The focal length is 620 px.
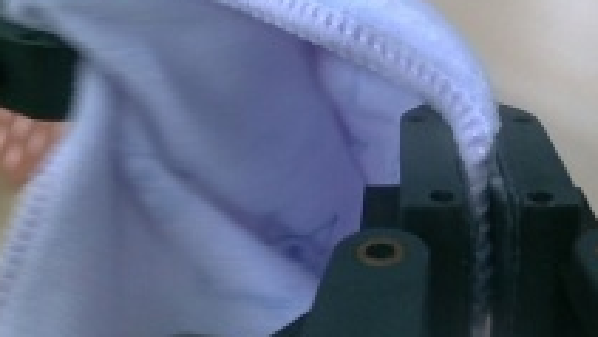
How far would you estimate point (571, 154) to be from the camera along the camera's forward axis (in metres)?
0.294

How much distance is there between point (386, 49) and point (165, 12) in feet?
0.194

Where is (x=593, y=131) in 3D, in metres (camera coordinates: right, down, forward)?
(0.153, -0.018, 0.299)

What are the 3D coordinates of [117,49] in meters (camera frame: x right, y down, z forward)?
(-0.038, -0.026, 0.140)

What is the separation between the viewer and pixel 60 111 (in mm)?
169

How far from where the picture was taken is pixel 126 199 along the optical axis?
146 mm

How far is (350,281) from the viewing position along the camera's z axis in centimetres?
6.6

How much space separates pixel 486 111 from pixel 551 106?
24.9cm

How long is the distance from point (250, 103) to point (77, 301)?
2.27 inches

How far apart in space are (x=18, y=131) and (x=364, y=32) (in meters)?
0.336

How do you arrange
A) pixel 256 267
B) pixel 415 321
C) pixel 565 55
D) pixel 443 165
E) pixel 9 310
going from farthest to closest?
pixel 565 55 → pixel 256 267 → pixel 9 310 → pixel 443 165 → pixel 415 321

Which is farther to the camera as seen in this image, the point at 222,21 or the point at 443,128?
the point at 222,21

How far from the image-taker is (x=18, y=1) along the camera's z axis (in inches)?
6.35

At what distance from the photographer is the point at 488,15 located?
388 mm

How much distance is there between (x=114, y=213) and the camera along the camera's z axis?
0.140 metres

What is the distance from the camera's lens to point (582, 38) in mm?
346

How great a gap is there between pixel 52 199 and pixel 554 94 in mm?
277

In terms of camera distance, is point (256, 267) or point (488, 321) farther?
point (256, 267)

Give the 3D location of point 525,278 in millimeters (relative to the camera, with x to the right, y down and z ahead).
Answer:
(29, 14, 75)

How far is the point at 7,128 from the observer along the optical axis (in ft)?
1.270

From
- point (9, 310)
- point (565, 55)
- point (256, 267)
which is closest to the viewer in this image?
point (9, 310)

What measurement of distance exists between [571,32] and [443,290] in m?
0.328

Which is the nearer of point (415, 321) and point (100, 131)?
point (415, 321)
